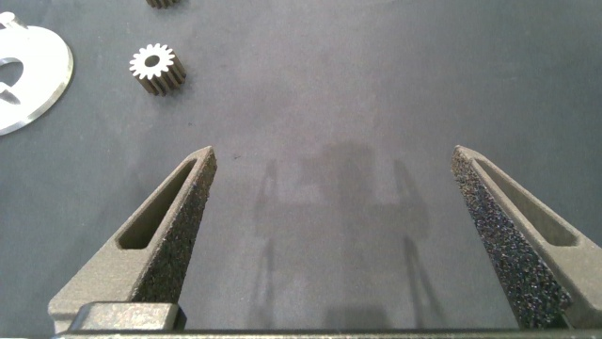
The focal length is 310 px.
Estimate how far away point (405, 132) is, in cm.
25.8
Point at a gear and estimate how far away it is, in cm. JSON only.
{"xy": [157, 70], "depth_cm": 27.4}
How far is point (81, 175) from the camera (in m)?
0.266
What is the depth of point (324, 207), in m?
0.238
